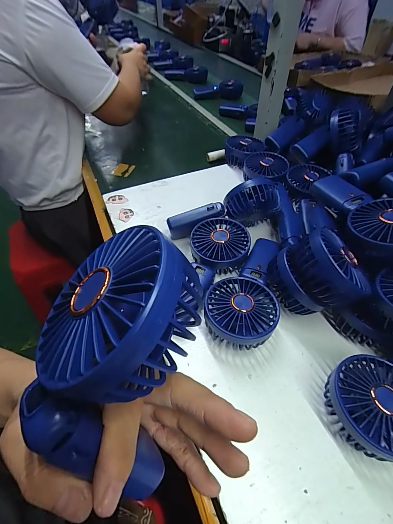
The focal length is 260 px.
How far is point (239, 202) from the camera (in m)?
0.392
